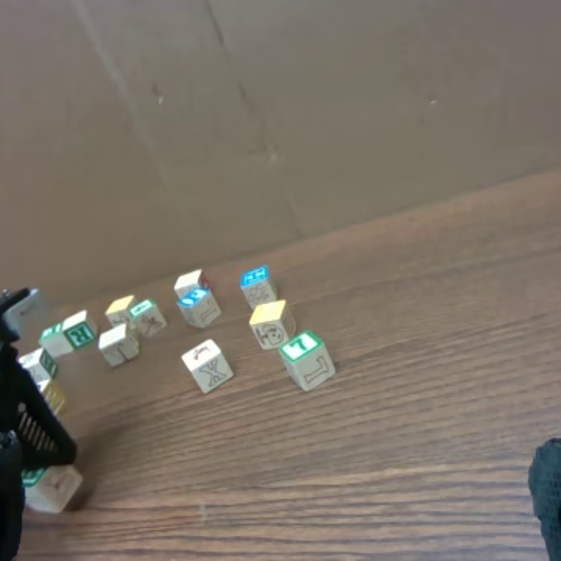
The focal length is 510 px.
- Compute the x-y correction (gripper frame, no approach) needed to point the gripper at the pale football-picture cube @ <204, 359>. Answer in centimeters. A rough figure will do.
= 8 left; 17 down
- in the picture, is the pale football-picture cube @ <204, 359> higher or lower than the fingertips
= higher
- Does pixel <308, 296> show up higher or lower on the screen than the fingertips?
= higher
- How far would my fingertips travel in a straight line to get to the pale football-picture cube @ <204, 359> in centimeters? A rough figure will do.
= 35
